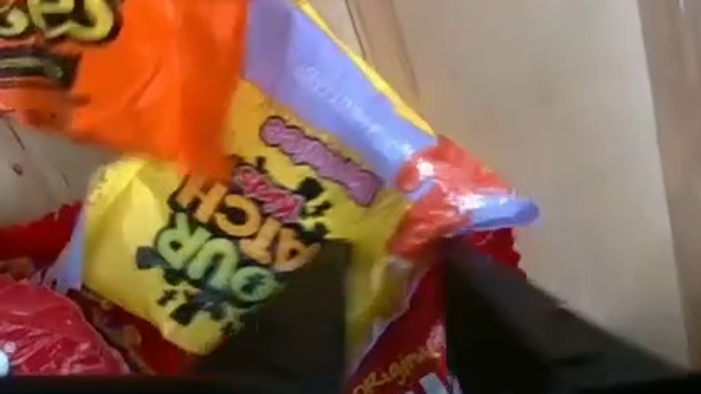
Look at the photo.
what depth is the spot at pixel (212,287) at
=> 100 mm
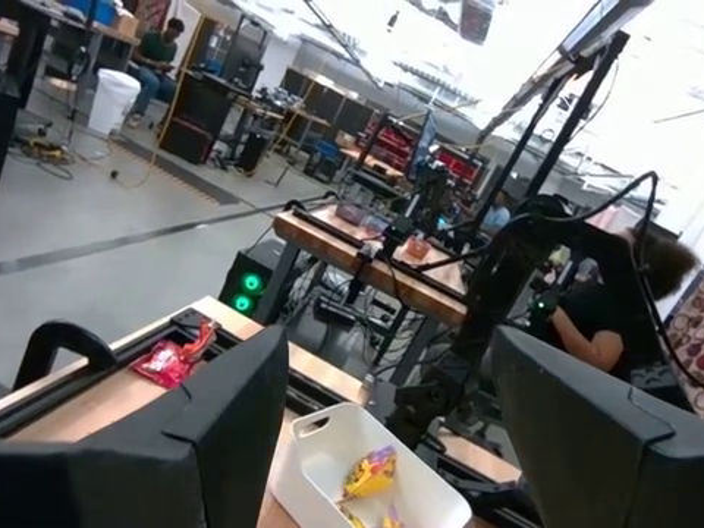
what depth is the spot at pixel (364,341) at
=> 2988 mm
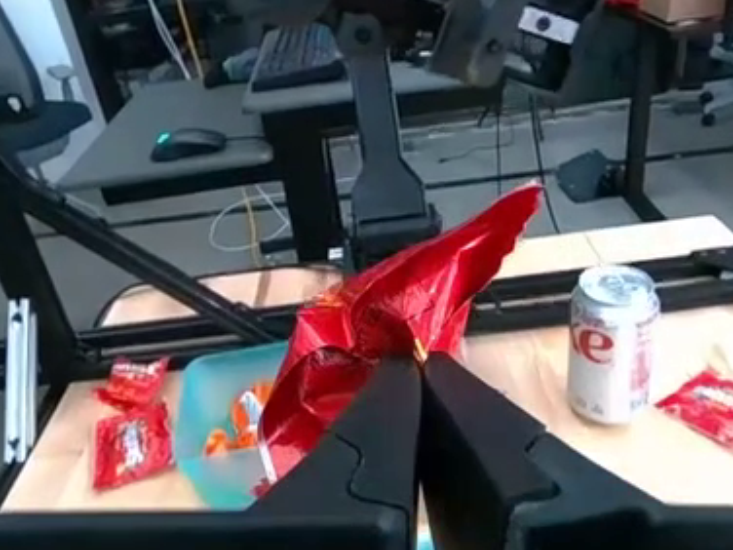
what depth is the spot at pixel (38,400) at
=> 646 mm
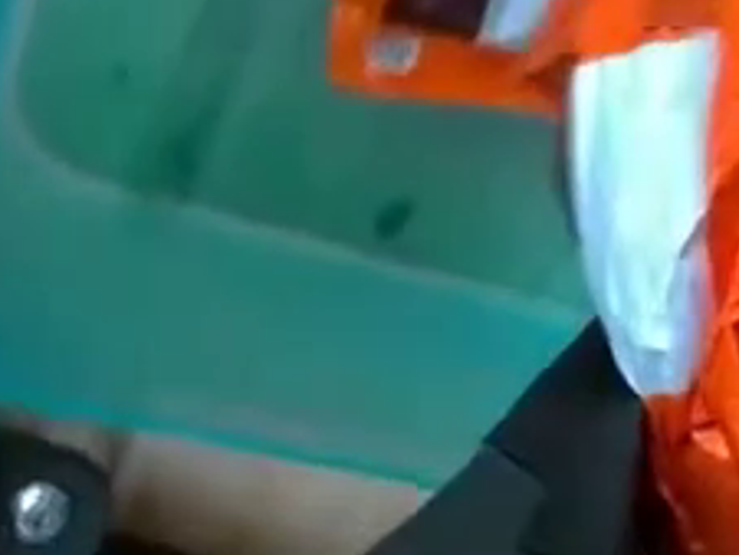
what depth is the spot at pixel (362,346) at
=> 204 mm
